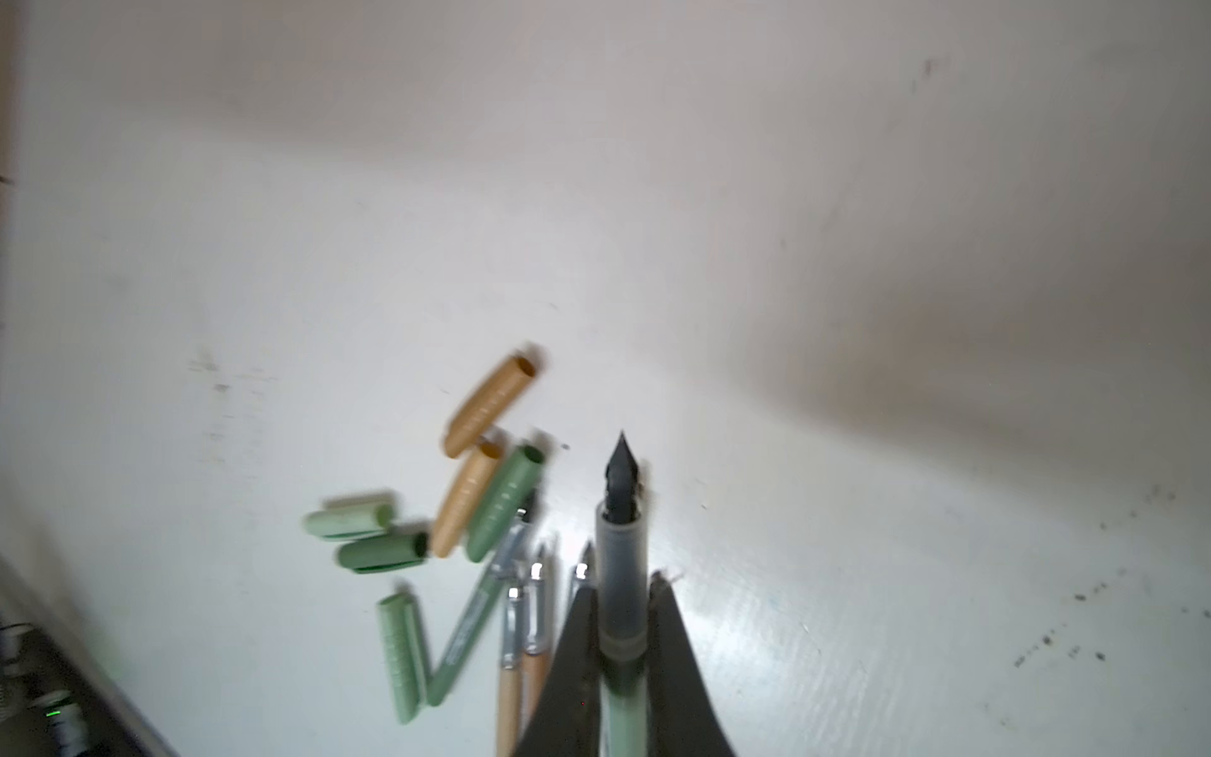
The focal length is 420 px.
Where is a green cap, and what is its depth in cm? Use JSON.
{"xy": [514, 479], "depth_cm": 18.5}
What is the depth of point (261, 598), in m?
0.267
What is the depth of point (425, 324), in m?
0.215
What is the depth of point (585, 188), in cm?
18.3
